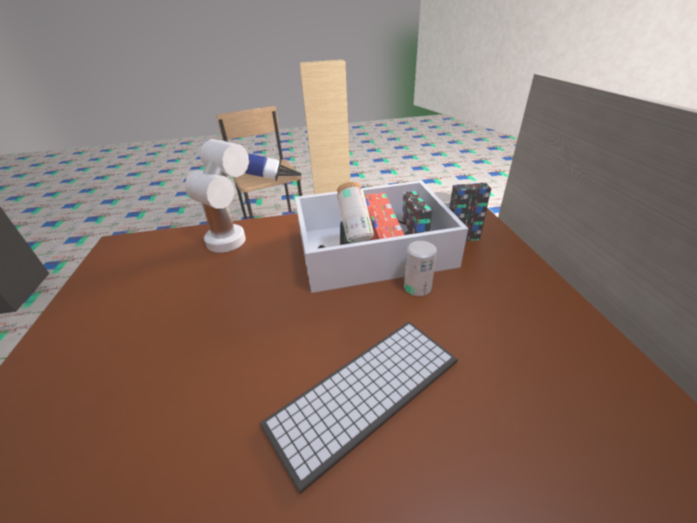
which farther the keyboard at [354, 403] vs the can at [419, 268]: The can.
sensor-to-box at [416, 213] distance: 0.873 meters.
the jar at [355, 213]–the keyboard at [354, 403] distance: 0.428 meters.
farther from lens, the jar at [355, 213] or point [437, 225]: Point [437, 225].
